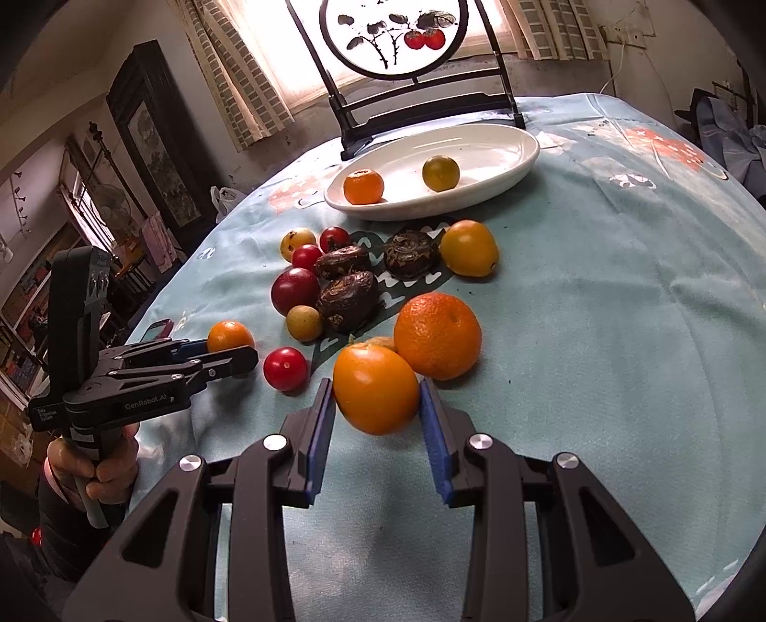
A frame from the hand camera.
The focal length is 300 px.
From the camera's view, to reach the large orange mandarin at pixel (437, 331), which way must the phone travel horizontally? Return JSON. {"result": "right"}
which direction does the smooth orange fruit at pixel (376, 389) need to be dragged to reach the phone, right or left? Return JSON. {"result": "left"}
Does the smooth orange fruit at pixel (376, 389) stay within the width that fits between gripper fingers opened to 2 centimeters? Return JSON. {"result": false}
